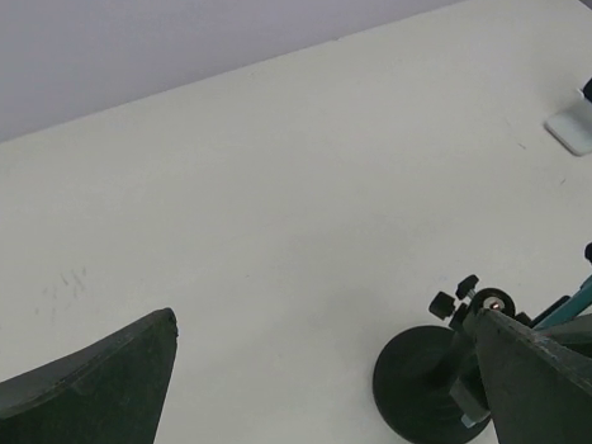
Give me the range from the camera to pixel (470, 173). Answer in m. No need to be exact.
0.58 meters
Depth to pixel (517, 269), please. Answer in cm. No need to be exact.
51 centimeters
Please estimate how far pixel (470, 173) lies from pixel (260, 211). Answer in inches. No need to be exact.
10 inches
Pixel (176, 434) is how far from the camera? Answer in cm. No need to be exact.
42 centimeters
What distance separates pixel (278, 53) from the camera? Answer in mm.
713 millimeters
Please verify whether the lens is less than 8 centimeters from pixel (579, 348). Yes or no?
No
